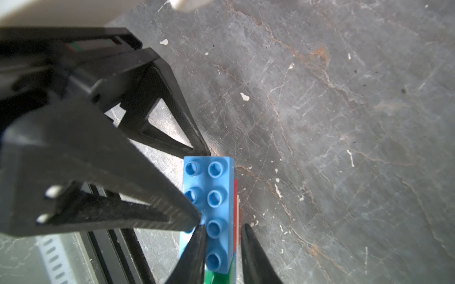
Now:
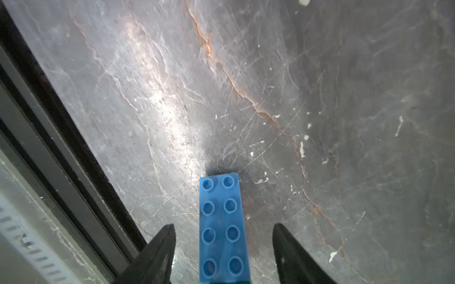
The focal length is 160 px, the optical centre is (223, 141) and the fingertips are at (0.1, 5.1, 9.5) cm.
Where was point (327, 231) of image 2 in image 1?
[336, 276]
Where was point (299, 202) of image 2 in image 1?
[293, 243]
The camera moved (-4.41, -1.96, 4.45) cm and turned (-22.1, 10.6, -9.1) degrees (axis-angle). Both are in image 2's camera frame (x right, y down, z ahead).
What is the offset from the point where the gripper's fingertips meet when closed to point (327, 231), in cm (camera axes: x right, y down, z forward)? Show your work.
Same point in image 1: (336, 276)
Lens distortion: small
Without the rotation = (336, 276) rotated by (22.1, -10.6, 9.1) degrees = (267, 196)
Shift in x = 267 - 327 = -60 px
Pixels from centre = 267 - 223 = 44 px
Depth = (focal length * move right - pixels from centre * move ahead) / shift = (160 * (-4.41) - 44 * 4.45) / (-60) = (-705.6 - 195.8) / (-60) = -901.4 / (-60) = 15.0 cm
Right of the camera ≈ 9.8 cm
Down from the camera ≈ 7.9 cm
Offset = (right, down, depth) - fingertips = (9.8, 7.9, 15.0) - (0.1, 5.1, 9.5) = (9.7, 2.8, 5.5) cm
Between the fingers? no
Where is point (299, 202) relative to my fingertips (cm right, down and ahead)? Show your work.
Same point in image 1: (293, 243)
Lens distortion: small
Without the rotation = (293, 243) rotated by (22.1, -10.6, 9.1) degrees = (243, 173)
Shift in x = 243 - 299 = -56 px
Pixels from centre = 243 - 223 = 20 px
Depth = (focal length * move right - pixels from centre * move ahead) / shift = (160 * (-4.41) - 20 * 4.45) / (-56) = (-705.6 - 89) / (-56) = -794.6 / (-56) = 14.2 cm
Right of the camera ≈ 6.8 cm
Down from the camera ≈ 5.1 cm
Offset = (right, down, depth) - fingertips = (6.8, 5.1, 14.2) - (0.1, 5.1, 9.5) = (6.7, 0.0, 4.7) cm
Between the fingers? no
